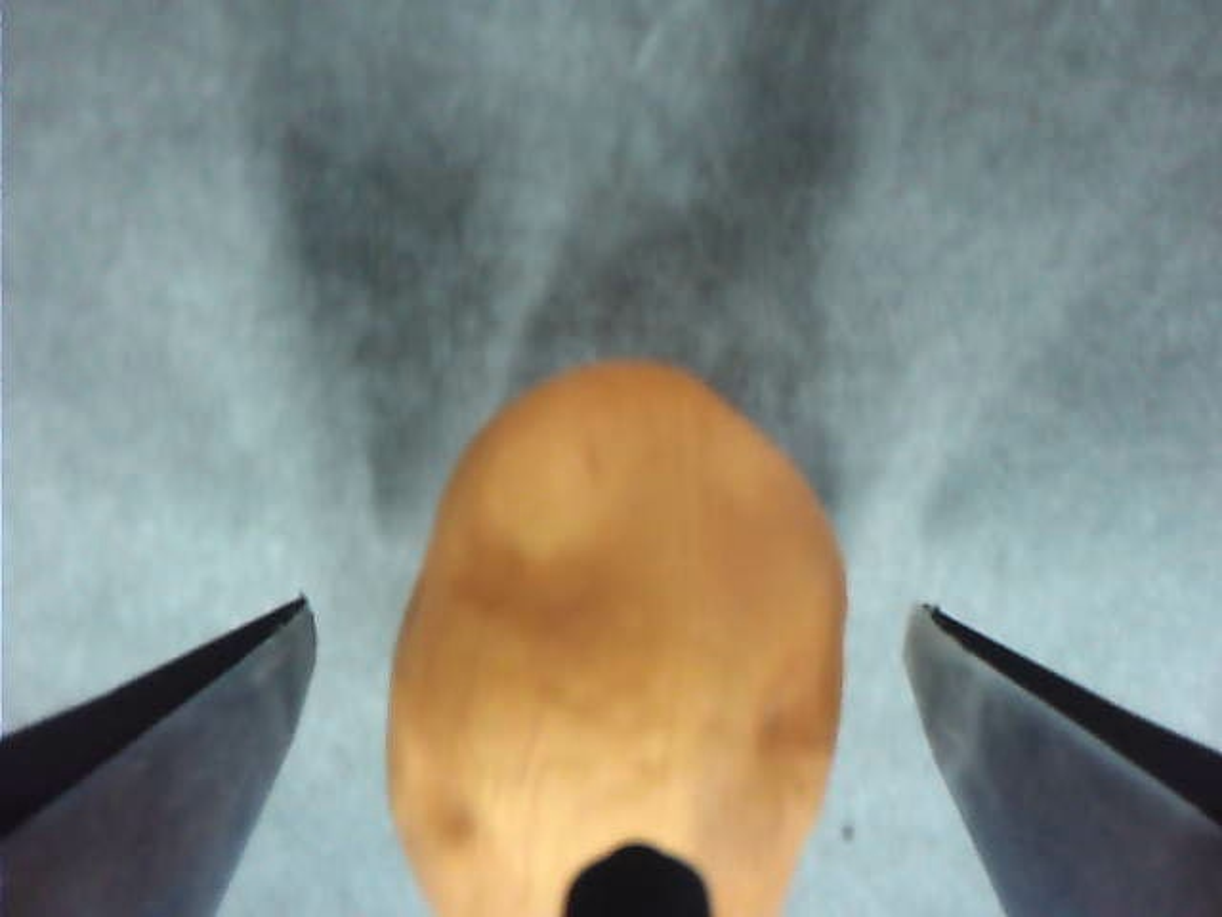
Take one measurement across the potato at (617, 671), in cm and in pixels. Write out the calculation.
Real size ≈ 5.5 cm
Opposite edges: (617, 362), (617, 847)
Size in pixels = 847 - 362 = 485 px
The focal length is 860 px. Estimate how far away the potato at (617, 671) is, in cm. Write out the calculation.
Depth = focal length · real size / size in pixels = 860 · 5.5 / 485 = 9.8 cm
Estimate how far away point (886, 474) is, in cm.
14.6
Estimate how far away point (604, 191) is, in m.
0.124
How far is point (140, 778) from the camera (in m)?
0.086
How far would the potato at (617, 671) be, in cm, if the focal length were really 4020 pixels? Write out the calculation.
Depth = focal length · real size / size in pixels = 4020 · 5.5 / 485 = 45.6 cm
